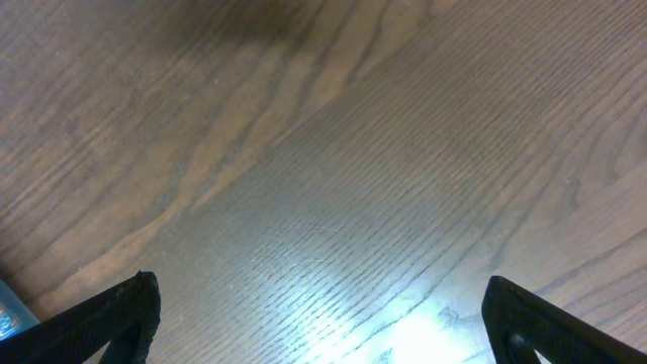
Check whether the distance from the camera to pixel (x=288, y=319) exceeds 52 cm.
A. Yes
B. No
B.
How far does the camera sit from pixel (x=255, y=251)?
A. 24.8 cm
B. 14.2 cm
A.
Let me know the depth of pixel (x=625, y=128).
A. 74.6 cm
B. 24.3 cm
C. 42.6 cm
B.
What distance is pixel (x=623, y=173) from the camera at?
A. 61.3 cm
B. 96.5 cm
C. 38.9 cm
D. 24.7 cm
D.
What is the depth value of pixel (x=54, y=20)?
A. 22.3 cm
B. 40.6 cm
A.
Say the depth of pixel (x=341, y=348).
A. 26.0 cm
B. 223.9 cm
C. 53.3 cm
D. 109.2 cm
A.
